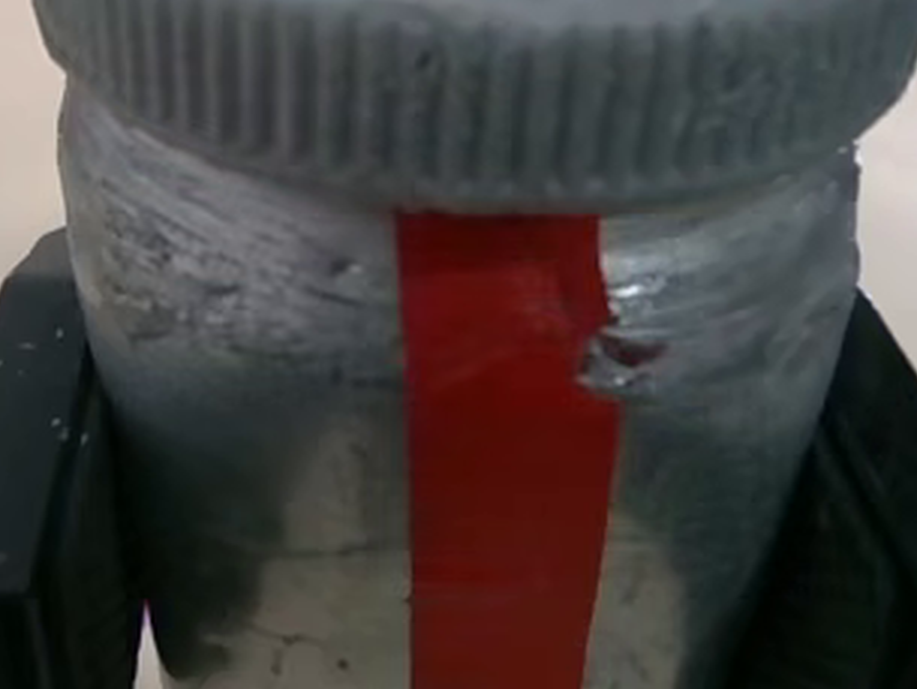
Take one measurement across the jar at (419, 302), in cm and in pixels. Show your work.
Actual span ~ 4.2 cm
Endpoints: (85, 302), (849, 302)
Apparent span = 849 - 85 = 764 px
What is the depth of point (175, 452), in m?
0.065
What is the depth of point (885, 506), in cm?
6.2
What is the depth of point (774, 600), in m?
0.070
